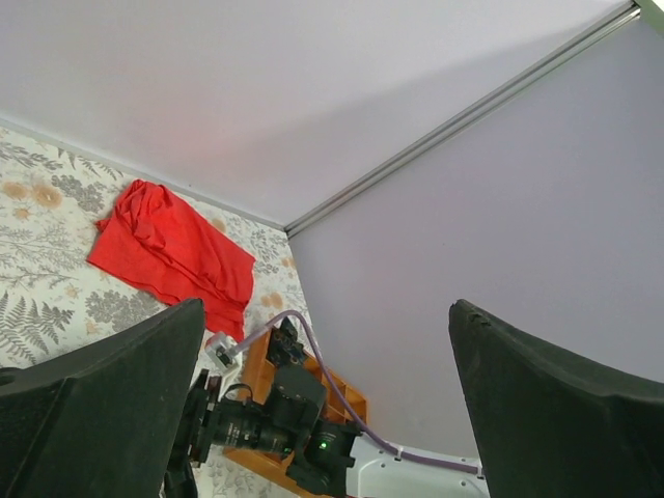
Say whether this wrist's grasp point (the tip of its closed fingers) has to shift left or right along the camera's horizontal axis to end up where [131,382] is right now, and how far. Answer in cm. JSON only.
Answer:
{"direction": "left", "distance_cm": 4.4}

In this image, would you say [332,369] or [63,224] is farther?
[332,369]

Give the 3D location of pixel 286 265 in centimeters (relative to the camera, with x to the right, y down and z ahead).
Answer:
(-12.8, 2.7, 107.8)

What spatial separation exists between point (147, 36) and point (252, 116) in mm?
233

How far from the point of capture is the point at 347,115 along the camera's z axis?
85.6 centimetres

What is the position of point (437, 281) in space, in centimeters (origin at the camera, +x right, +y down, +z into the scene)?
(23.9, 6.3, 94.3)

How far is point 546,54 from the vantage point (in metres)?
0.880

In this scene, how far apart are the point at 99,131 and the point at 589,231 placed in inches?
36.73

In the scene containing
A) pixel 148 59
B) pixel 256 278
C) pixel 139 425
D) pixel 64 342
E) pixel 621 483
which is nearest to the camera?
pixel 621 483

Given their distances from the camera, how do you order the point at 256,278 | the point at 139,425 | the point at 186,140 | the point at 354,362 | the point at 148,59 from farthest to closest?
the point at 354,362 > the point at 256,278 > the point at 186,140 > the point at 148,59 > the point at 139,425

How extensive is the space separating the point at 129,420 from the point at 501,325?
0.323ft

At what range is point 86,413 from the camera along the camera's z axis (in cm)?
7.8

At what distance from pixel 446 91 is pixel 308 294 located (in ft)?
2.025

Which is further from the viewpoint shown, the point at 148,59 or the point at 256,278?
the point at 256,278

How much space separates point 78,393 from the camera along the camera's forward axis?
0.246ft

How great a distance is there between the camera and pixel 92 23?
0.538 m

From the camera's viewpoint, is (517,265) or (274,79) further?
(517,265)

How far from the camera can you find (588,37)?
0.846m

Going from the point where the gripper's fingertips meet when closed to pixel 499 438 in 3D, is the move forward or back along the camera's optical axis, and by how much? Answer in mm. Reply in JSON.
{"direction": "back", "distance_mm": 45}

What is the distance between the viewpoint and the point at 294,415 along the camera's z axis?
1.602ft

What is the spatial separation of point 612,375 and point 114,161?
841 millimetres

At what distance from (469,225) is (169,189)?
66.6 cm

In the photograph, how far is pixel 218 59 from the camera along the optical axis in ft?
2.114

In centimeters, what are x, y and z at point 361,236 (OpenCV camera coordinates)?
(7.1, -5.0, 107.8)

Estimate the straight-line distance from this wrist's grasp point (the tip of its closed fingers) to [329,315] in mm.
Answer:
941

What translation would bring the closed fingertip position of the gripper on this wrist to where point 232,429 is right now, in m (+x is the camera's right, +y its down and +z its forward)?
(-0.122, 0.196, 0.345)

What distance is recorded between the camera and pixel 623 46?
813 mm
